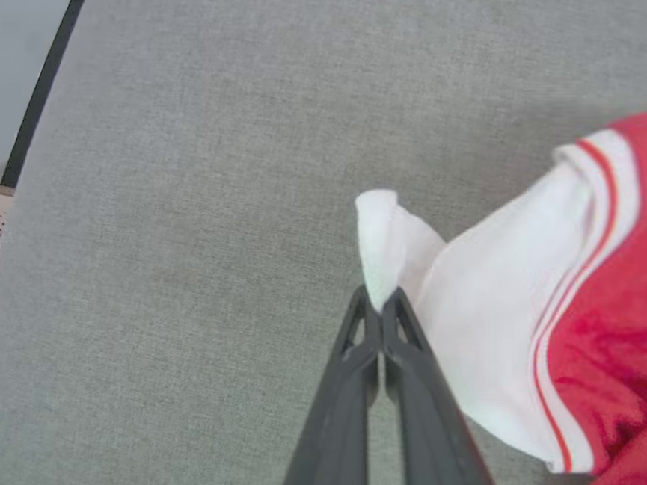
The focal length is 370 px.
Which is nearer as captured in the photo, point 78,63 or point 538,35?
point 538,35

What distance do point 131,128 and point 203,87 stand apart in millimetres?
48

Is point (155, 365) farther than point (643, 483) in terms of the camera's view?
Yes

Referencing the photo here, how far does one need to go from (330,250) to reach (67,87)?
0.20 metres

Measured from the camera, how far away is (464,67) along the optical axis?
194 mm

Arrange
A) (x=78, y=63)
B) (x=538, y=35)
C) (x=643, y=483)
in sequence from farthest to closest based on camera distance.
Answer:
(x=78, y=63)
(x=538, y=35)
(x=643, y=483)

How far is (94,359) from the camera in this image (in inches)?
8.27

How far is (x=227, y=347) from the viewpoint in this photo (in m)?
0.20

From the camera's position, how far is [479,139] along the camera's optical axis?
0.609 ft

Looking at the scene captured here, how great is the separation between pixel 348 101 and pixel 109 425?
0.21 m

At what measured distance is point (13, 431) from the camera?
215mm

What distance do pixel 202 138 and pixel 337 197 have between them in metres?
0.09

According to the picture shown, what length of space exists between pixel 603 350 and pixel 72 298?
275 millimetres

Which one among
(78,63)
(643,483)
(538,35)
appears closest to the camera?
(643,483)

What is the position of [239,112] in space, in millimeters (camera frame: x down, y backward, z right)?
(-74, -216, -47)

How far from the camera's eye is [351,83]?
0.677 feet

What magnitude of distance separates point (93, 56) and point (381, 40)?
0.18 meters

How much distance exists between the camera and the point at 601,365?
0.15m

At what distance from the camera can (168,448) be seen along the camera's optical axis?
0.648 feet

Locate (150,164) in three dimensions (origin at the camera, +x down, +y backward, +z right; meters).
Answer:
(-0.044, -0.222, -0.096)

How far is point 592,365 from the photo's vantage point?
15.3 cm

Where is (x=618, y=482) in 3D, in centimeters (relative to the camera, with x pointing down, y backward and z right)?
(11.1, -14.4, 13.3)
